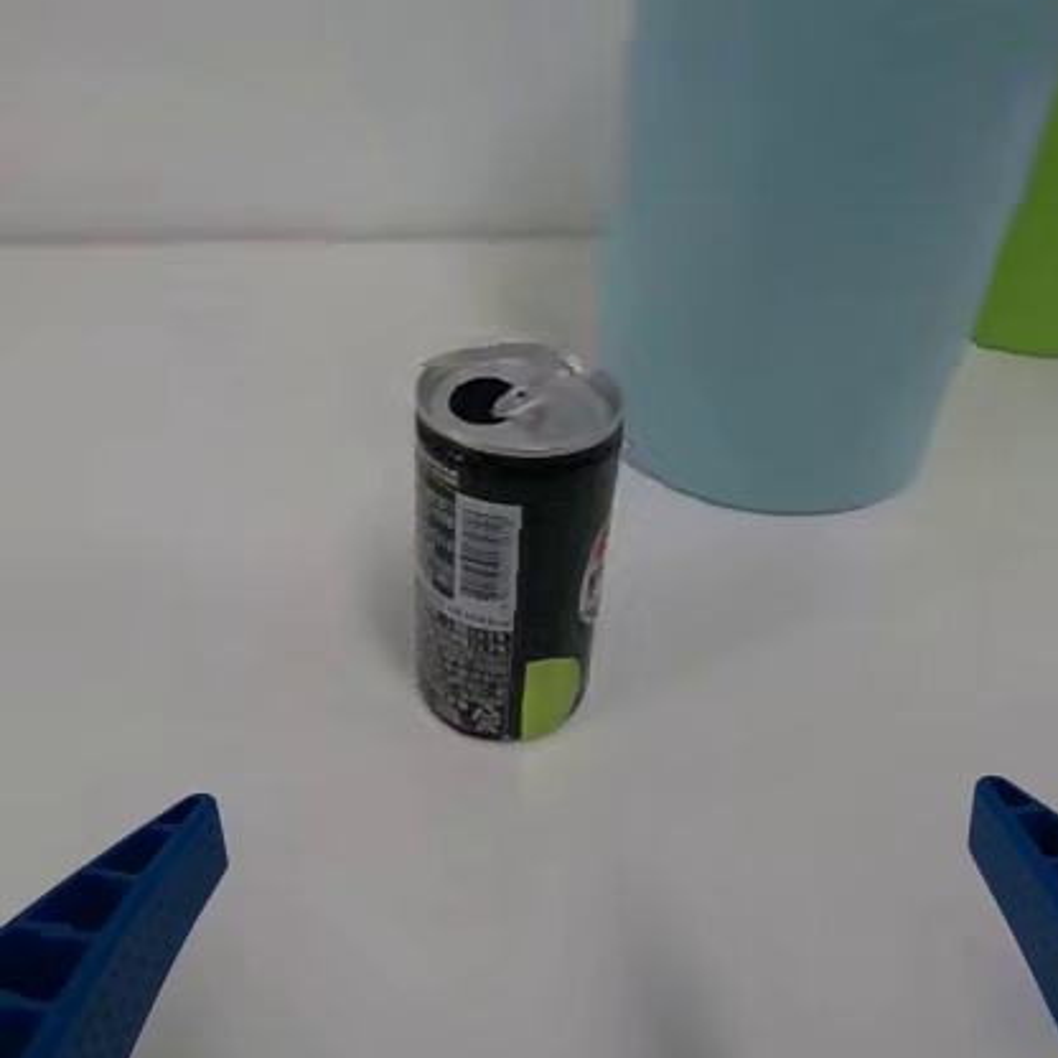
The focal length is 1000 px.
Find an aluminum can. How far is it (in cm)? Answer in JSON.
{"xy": [517, 542], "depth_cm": 24.7}
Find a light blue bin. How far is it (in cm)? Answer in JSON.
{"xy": [840, 148], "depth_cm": 31.3}
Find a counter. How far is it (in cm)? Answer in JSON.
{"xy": [255, 479], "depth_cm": 39.3}
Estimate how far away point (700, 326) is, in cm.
36.5
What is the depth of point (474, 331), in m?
0.50
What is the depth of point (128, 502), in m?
0.37
